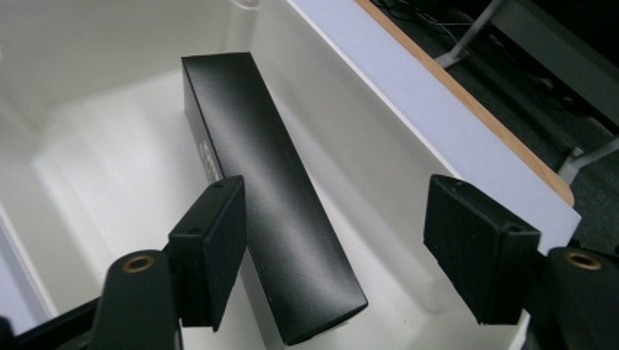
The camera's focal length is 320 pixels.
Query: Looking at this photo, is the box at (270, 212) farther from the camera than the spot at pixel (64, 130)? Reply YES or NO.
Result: NO.
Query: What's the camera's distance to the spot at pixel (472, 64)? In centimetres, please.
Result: 171.5 centimetres.
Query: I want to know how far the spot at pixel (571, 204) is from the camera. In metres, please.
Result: 0.362 metres.
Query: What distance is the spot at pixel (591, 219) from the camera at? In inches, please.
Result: 55.7 inches.
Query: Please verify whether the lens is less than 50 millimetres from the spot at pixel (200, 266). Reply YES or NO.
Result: NO.
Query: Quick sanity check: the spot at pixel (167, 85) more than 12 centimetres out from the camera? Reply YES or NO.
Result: YES.
